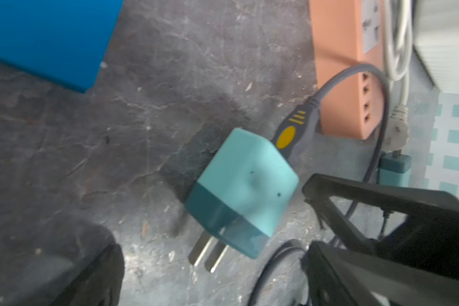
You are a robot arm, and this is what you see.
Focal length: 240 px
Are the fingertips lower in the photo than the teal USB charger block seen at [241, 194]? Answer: Yes
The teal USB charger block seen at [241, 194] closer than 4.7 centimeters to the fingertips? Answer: Yes
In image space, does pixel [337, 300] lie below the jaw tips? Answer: Yes
